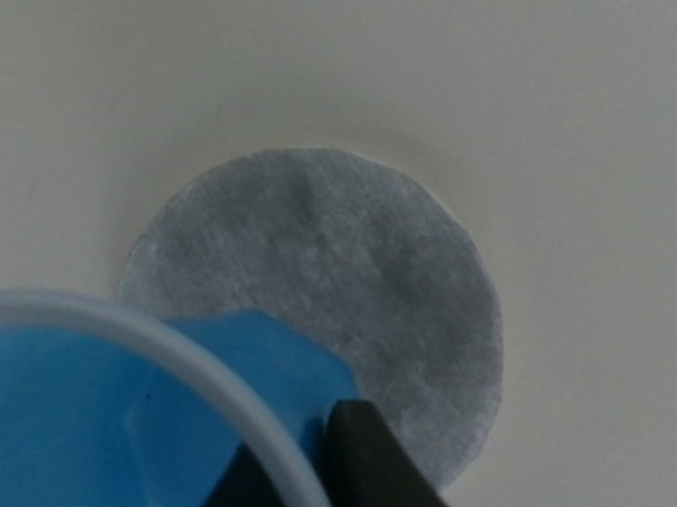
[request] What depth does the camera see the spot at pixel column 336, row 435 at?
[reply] 10.6 cm
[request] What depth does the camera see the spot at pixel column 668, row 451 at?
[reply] 19.3 cm
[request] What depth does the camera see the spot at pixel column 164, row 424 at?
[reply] 15.7 cm
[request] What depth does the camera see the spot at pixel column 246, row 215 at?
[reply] 19.1 cm
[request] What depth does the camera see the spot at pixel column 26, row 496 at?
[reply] 13.4 cm
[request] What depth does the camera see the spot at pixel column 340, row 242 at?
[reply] 18.9 cm
